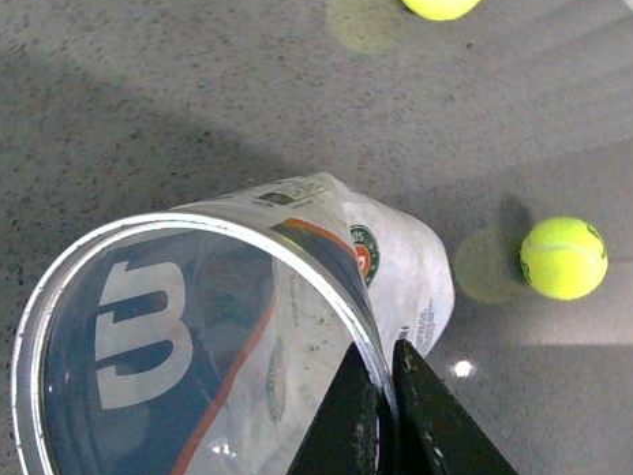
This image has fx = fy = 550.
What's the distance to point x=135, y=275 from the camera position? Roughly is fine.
13 cm
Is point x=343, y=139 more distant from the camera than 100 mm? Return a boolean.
True
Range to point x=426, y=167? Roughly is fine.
38 cm
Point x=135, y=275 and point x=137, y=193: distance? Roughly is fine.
10 cm
